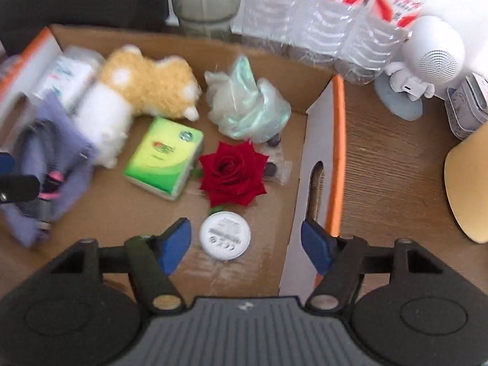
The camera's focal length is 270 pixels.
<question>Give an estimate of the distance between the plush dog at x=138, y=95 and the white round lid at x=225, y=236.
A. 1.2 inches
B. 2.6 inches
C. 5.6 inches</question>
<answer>C</answer>
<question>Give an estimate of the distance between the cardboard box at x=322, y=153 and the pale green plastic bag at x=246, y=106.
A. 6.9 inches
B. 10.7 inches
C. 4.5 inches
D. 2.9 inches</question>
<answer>D</answer>
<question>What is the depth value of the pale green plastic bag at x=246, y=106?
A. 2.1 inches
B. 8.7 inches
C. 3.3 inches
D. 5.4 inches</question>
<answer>B</answer>
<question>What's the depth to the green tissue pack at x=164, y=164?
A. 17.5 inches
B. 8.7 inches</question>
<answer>B</answer>
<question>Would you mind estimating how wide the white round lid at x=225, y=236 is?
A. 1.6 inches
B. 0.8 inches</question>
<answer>A</answer>
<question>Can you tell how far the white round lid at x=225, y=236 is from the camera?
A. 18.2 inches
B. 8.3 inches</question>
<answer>B</answer>
